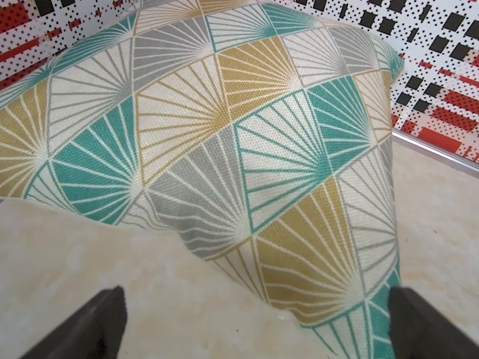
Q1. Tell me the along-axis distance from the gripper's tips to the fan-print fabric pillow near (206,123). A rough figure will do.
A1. 0.13 metres

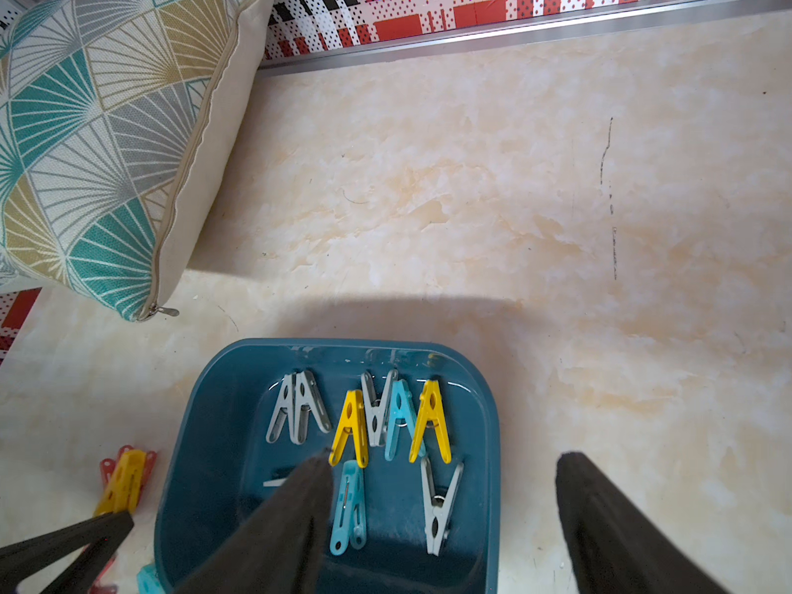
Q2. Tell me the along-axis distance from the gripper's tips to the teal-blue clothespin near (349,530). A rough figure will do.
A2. 0.09 metres

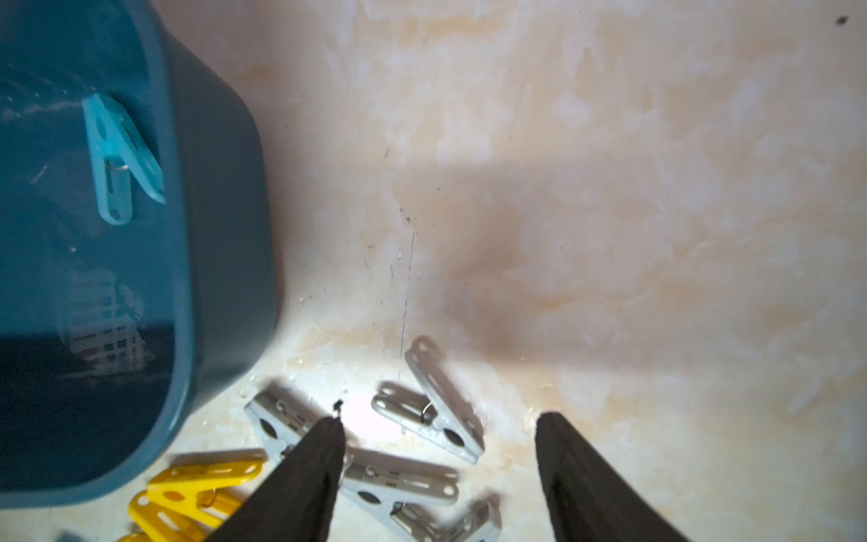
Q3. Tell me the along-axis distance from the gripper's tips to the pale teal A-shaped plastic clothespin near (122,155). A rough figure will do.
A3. 0.09 metres

